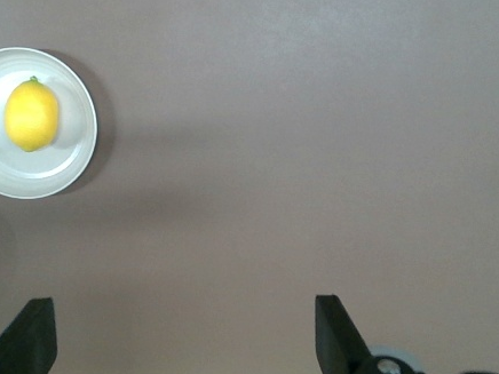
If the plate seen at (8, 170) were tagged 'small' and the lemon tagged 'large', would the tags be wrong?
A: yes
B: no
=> A: yes
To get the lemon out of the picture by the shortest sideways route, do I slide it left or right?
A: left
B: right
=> A: left
